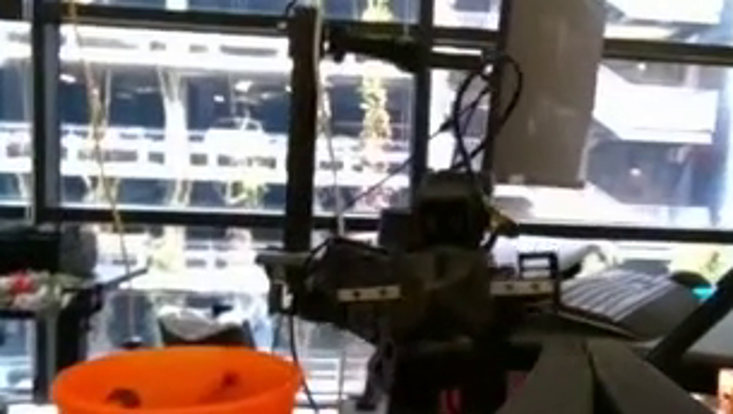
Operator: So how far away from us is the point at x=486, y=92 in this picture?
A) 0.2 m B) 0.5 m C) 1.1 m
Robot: C)
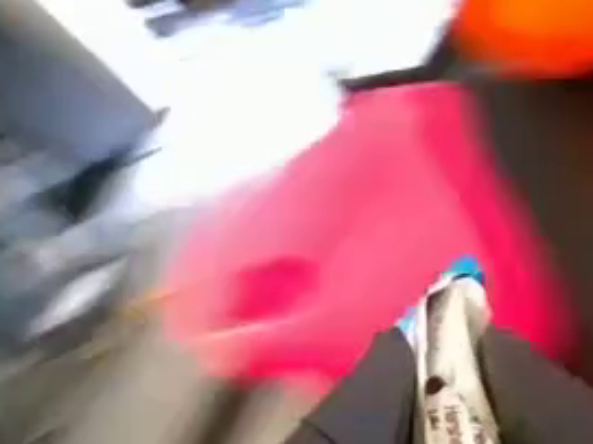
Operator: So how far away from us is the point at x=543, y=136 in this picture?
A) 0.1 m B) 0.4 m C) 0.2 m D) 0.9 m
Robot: B)
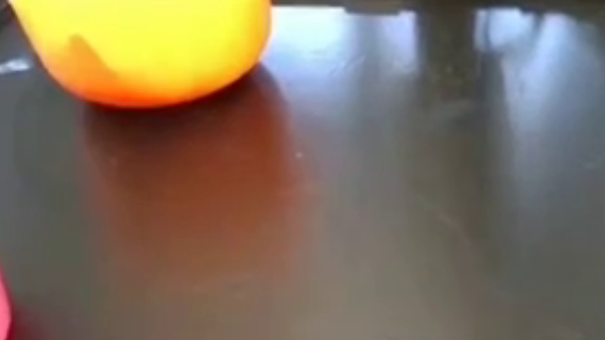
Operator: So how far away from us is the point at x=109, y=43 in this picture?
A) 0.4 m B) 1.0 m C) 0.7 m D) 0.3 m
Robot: A)
